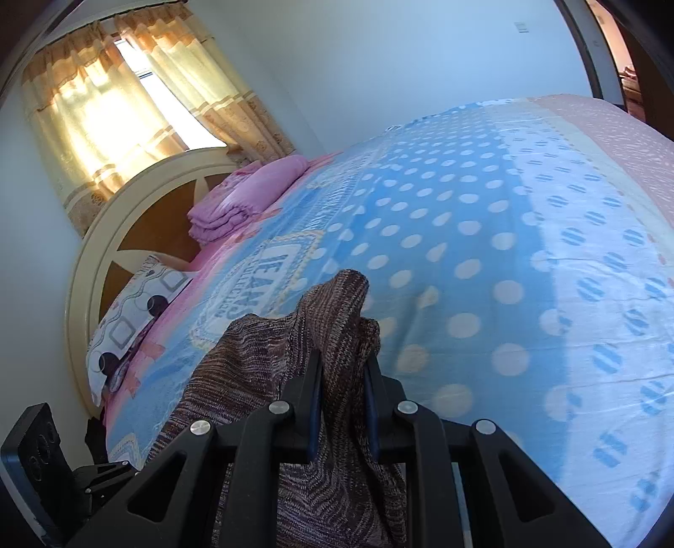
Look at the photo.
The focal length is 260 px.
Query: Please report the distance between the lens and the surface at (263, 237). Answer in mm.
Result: Close to 697 mm.
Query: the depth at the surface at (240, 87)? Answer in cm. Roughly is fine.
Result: Depth: 131 cm.
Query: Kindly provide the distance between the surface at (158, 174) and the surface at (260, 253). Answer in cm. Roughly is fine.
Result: I'd say 94 cm.
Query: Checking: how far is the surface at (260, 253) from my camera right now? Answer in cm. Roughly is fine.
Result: Roughly 61 cm from the viewpoint.
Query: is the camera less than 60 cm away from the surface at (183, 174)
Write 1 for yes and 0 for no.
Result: 0
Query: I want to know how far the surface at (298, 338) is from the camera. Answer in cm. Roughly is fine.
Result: Around 13 cm.
